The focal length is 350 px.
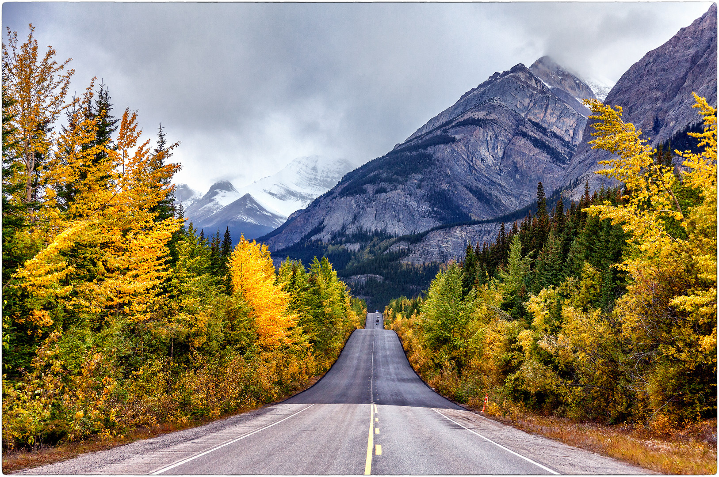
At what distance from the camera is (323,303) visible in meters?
47.9

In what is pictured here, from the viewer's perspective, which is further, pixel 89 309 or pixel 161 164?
pixel 161 164

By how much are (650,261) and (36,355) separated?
2015 cm

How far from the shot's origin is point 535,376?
66.5 feet

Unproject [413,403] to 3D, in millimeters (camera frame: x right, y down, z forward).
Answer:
(4234, 13050, 27203)

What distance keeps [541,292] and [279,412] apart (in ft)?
64.9

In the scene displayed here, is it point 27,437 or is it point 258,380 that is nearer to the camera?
point 27,437

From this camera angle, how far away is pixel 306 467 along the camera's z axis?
9039 mm

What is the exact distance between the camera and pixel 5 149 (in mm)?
11438

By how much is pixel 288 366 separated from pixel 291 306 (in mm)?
8170

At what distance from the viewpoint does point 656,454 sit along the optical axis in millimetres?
9672

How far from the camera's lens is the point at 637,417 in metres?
14.2

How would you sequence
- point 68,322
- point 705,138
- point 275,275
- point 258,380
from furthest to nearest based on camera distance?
point 275,275 → point 258,380 → point 68,322 → point 705,138

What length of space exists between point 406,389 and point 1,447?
106 ft

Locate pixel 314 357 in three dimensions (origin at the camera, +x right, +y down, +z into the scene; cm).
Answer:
(-606, 1614, 4659)

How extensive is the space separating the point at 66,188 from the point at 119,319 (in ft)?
22.6

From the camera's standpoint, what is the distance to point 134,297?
17.0 m

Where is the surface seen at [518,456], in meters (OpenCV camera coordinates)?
(4.81, 6.58, 10.41)

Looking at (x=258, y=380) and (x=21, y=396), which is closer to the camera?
(x=21, y=396)

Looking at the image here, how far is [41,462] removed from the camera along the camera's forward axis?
9.29 metres

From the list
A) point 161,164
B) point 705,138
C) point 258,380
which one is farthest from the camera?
point 258,380

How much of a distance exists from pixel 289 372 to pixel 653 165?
1188 inches

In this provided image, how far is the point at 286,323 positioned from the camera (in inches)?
1251
